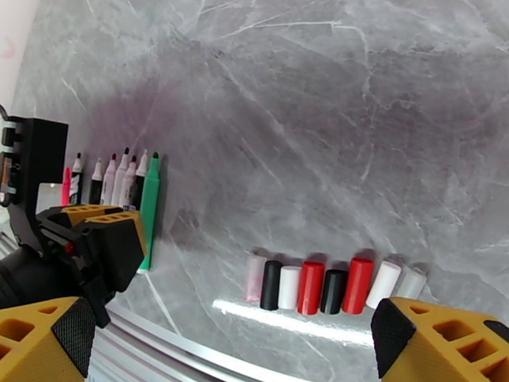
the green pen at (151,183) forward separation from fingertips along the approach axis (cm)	21.6
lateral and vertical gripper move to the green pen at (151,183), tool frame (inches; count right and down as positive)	-3.2, 3.4
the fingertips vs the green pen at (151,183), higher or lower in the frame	lower
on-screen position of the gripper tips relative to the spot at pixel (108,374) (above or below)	above
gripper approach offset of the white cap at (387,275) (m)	0.077
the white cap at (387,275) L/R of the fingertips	right
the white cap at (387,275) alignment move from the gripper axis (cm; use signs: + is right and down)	10.0, 7.3
